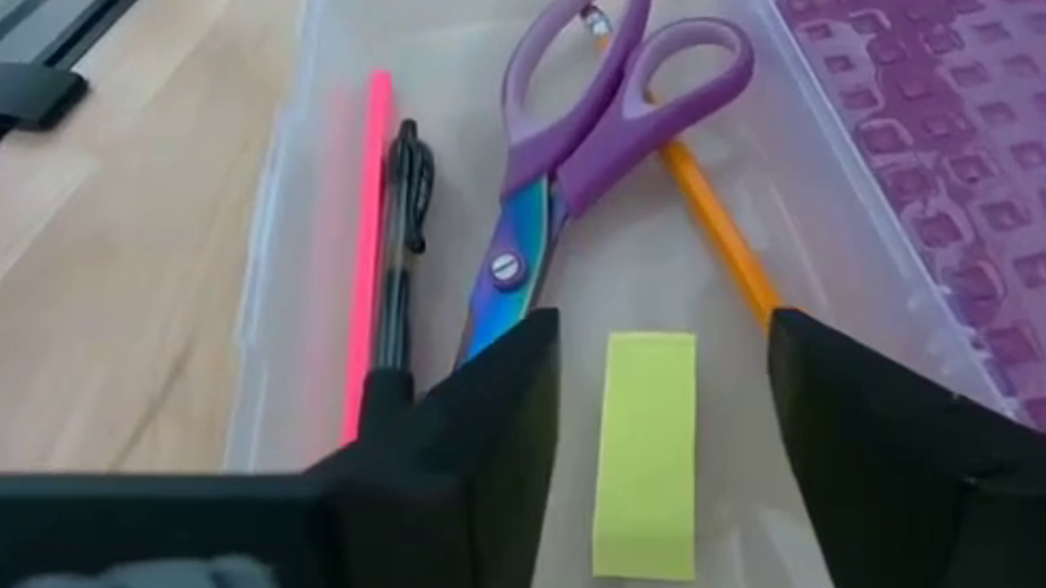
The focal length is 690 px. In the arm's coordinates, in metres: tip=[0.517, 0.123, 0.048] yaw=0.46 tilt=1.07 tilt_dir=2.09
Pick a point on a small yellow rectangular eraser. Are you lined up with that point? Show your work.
Small yellow rectangular eraser: pixel (646, 453)
Spot straight below the gripper: (670, 431)
Gap right in the picture ~ -0.005 m
Gap up in the picture ~ -0.004 m
Picture right, in the arm's axes = (cos(yaw), sin(yaw)) = (cos(0.46), sin(0.46)) = (0.896, 0.444)
Picture up, in the arm's axes = (-sin(yaw), cos(yaw)) = (-0.444, 0.896)
Move = gap right * picture right + gap up * picture up = -0.005 * (0.896, 0.444) + (-0.004) * (-0.444, 0.896) = (-0.003, -0.006) m
New position = tip + move = (0.517, 0.123) + (-0.003, -0.006) = (0.514, 0.117) m
Distance to move = sqrt((-0.003)**2 + (-0.006)**2) = 0.007 m
Lined up (within 0.02 m)? 0.007 < 0.02, so yes
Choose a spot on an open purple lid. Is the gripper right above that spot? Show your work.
Open purple lid: pixel (998, 108)
Spot straight below the gripper: (670, 431)
Gap right in the picture ~ 0.100 m
Gap up in the picture ~ 0.097 m
Picture right, in the arm's axes = (cos(yaw), sin(yaw)) = (cos(0.46), sin(0.46)) = (0.896, 0.444)
Picture up, in the arm's axes = (-sin(yaw), cos(yaw)) = (-0.444, 0.896)
Move = gap right * picture right + gap up * picture up = 0.100 * (0.896, 0.444) + 0.097 * (-0.444, 0.896) = (0.047, 0.131) m
New position = tip + move = (0.517, 0.123) + (0.047, 0.131) = (0.564, 0.254) m
Distance to move = sqrt(0.047**2 + 0.131**2) = 0.139 m
Lined up (within 0.02 m)? 0.139 >= 0.02, so no
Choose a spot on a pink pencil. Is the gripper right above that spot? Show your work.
Pink pencil: pixel (369, 246)
Spot straight below the gripper: (670, 431)
Gap right in the picture ~ -0.075 m
Gap up in the picture ~ 0.053 m
Picture right, in the arm's axes = (cos(yaw), sin(yaw)) = (cos(0.46), sin(0.46)) = (0.896, 0.444)
Picture up, in the arm's axes = (-sin(yaw), cos(yaw)) = (-0.444, 0.896)
Move = gap right * picture right + gap up * picture up = -0.075 * (0.896, 0.444) + 0.053 * (-0.444, 0.896) = (-0.091, 0.014) m
New position = tip + move = (0.517, 0.123) + (-0.091, 0.014) = (0.426, 0.137) m
Distance to move = sqrt((-0.091)**2 + 0.014**2) = 0.092 m
Lined up (within 0.02 m)? 0.092 >= 0.02, so no
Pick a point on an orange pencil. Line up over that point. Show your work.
Orange pencil: pixel (731, 254)
Spot straight below the gripper: (670, 431)
Gap right in the picture ~ 0.017 m
Gap up in the picture ~ 0.044 m
Picture right, in the arm's axes = (cos(yaw), sin(yaw)) = (cos(0.46), sin(0.46)) = (0.896, 0.444)
Picture up, in the arm's axes = (-sin(yaw), cos(yaw)) = (-0.444, 0.896)
Move = gap right * picture right + gap up * picture up = 0.017 * (0.896, 0.444) + 0.044 * (-0.444, 0.896) = (-0.004, 0.047) m
New position = tip + move = (0.517, 0.123) + (-0.004, 0.047) = (0.513, 0.170) m
Distance to move = sqrt((-0.004)**2 + 0.047**2) = 0.047 m
Lined up already (within 0.02 m)? 0.047 >= 0.02, so no
